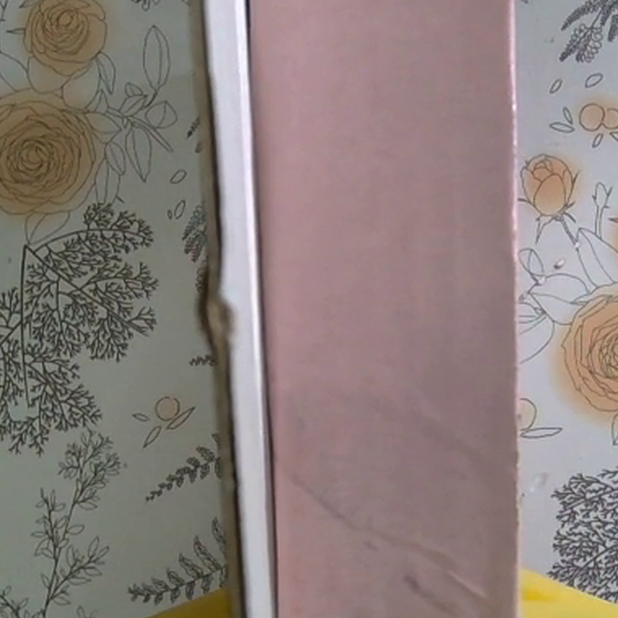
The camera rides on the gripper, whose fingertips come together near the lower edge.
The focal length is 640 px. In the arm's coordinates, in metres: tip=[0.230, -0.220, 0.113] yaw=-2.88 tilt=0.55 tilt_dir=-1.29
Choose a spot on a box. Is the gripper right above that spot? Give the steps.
Box: at (387, 301)
Going straight down, the gripper lands at: (388, 598)
Gap right in the picture ~ 0.001 m
Gap up in the picture ~ 0.037 m
Picture right, in the arm's axes = (cos(yaw), sin(yaw)) = (cos(-2.88), sin(-2.88)) = (-0.966, -0.259)
Picture up, in the arm's axes = (-sin(yaw), cos(yaw)) = (0.259, -0.966)
Move = gap right * picture right + gap up * picture up = 0.001 * (-0.966, -0.259) + 0.037 * (0.259, -0.966) = (0.009, -0.036) m
Goal = tip + move = (0.230, -0.220) + (0.009, -0.036) = (0.239, -0.256) m
Length of the move = sqrt(0.009**2 + (-0.036)**2) = 0.037 m
Lined up (within 0.02 m)? 0.037 >= 0.02, so no
